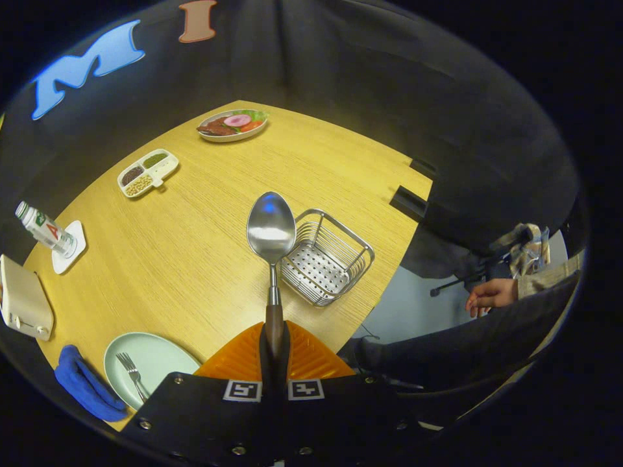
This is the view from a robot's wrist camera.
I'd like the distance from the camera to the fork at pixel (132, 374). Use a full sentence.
The fork at pixel (132, 374) appears at a camera distance of 0.156 m.
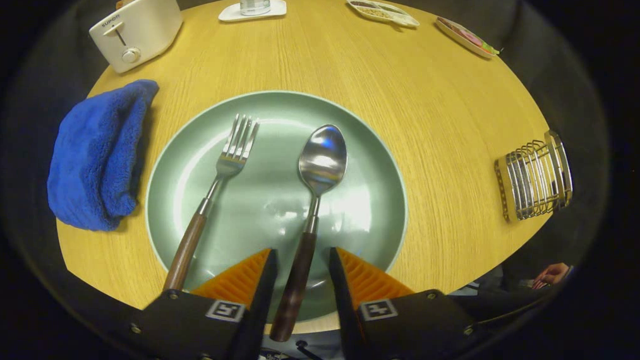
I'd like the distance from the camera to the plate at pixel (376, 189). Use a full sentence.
The plate at pixel (376, 189) appears at a camera distance of 0.167 m.
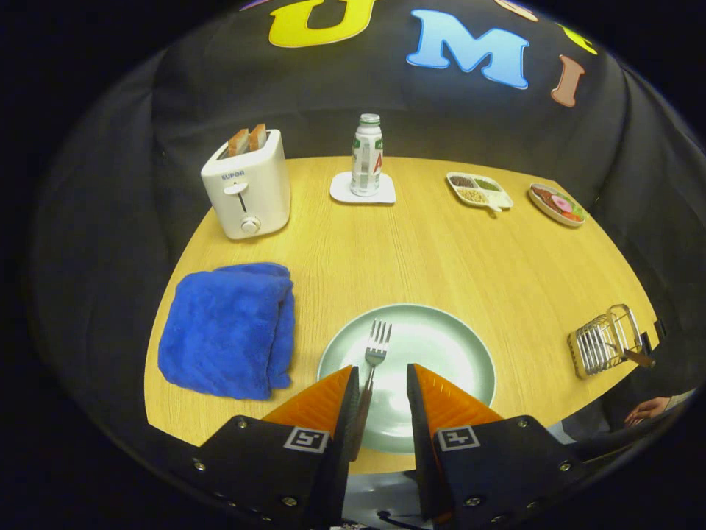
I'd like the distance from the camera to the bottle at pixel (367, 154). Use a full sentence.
The bottle at pixel (367, 154) appears at a camera distance of 0.414 m.
